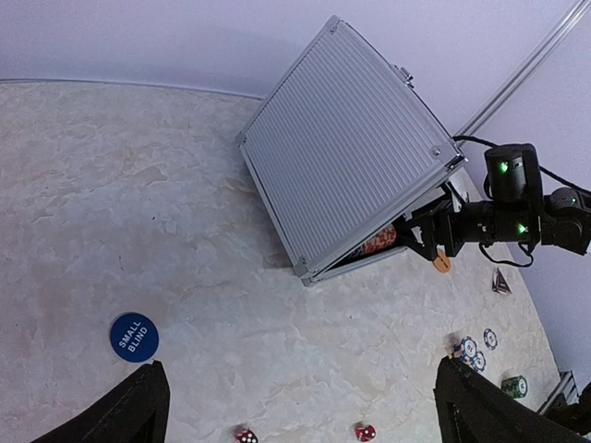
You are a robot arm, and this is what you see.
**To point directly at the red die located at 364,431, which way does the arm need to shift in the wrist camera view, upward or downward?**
down

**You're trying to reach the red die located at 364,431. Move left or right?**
right

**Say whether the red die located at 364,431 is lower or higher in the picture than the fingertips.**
lower

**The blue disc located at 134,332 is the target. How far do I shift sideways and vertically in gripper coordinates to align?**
left by 0.156 meters / down by 0.129 meters

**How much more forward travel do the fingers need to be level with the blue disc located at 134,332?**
approximately 0.138 meters

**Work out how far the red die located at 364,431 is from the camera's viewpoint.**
approximately 0.302 meters

